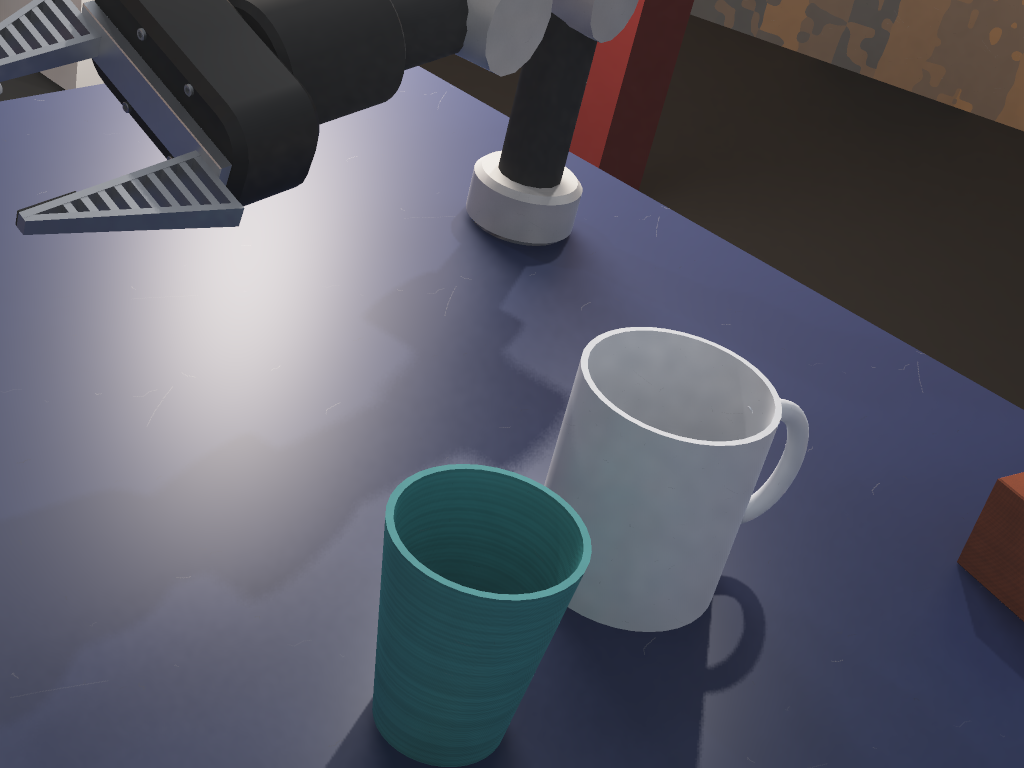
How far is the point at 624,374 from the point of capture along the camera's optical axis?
0.690m

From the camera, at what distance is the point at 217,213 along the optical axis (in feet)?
1.972

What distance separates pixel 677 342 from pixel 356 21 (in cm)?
20.1

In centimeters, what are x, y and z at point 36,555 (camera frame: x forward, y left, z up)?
(62.3, 19.5, -7.0)

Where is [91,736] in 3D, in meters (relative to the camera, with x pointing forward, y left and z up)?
(0.551, 0.153, -0.128)

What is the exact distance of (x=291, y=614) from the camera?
627 millimetres

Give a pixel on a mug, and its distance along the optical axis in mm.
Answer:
[662,480], 621 mm

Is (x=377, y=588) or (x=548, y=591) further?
(x=377, y=588)

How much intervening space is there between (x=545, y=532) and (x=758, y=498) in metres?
0.170

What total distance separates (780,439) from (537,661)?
308 millimetres

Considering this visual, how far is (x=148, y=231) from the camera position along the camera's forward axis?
33.91 inches

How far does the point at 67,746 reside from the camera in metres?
0.545

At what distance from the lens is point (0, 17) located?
2466mm

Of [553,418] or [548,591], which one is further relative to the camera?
[553,418]

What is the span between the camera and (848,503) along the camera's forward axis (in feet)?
2.580

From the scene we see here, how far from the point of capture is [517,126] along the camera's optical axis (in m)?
0.925

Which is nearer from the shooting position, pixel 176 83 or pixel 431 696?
pixel 431 696

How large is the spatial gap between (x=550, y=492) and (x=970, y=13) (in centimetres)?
291.7
